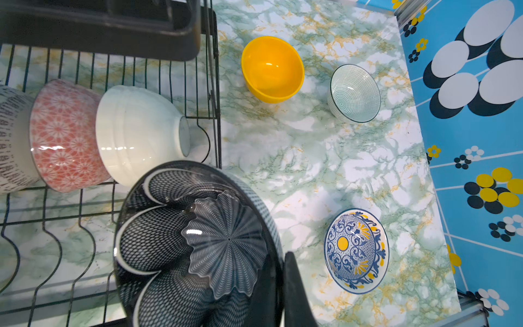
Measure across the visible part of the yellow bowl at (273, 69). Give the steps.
Real size ≈ 10.6 cm
Opposite edges: (244, 78), (300, 59)
Apparent size = √((300 − 244)² + (78 − 59)²) = 59 px
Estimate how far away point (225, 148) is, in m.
0.326
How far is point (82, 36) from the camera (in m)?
0.079
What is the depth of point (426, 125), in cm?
49.3
